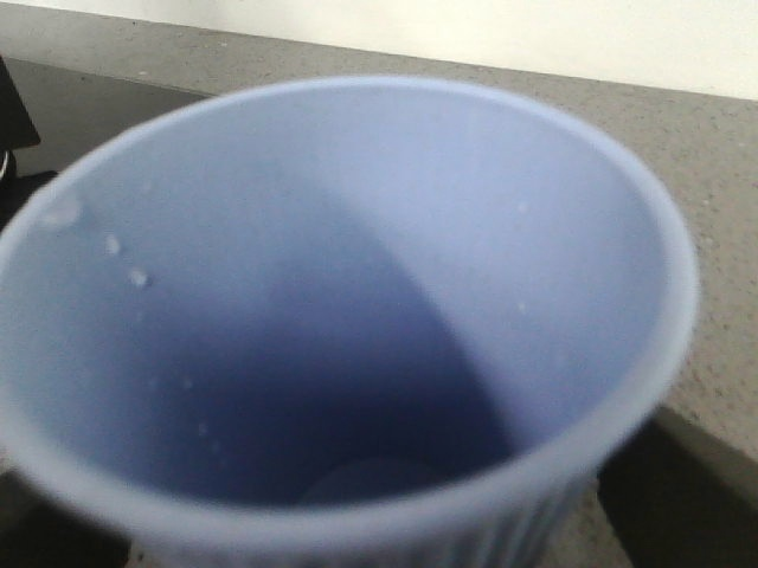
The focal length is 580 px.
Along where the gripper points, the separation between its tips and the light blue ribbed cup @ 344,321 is 1.8 cm.
